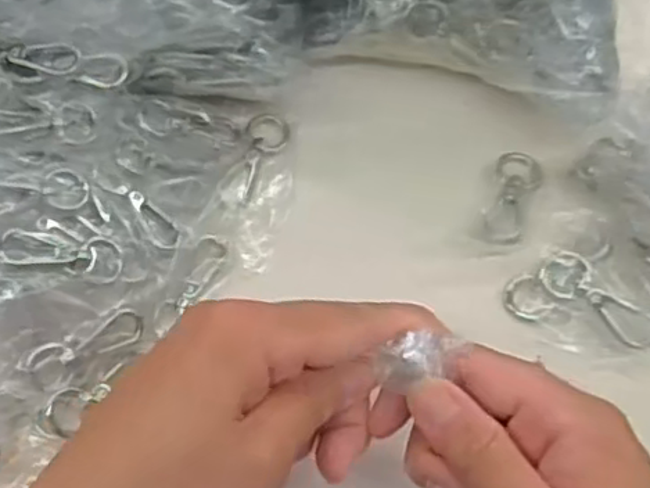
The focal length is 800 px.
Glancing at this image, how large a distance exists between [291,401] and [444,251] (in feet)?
0.50

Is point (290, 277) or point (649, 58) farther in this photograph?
point (649, 58)

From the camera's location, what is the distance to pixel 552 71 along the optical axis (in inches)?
16.06

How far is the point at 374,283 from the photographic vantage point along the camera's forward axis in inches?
16.05

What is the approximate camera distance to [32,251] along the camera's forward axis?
34.5cm

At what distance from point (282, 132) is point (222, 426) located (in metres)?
0.20

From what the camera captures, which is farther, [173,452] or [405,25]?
[405,25]

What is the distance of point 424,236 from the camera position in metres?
0.42

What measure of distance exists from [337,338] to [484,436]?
0.06 m

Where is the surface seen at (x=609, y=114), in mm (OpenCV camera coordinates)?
(131, -61, 412)

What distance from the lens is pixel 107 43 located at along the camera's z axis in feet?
1.22

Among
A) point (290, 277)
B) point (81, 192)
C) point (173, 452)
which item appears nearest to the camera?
point (173, 452)

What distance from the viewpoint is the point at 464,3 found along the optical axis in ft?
1.35

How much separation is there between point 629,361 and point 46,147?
0.29 metres

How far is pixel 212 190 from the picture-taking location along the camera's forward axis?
406 millimetres

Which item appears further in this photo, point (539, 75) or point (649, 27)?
point (649, 27)

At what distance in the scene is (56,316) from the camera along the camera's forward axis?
0.35 meters

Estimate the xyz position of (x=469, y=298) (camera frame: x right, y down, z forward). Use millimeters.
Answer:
(68, 27, 409)

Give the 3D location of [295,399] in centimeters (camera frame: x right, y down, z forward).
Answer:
(-1.1, 5.6, 28.9)

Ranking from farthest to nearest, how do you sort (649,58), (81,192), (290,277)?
(649,58) > (290,277) > (81,192)

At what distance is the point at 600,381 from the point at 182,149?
226 mm

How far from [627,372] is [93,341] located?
245 mm

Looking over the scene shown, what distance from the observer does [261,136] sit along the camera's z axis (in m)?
0.43
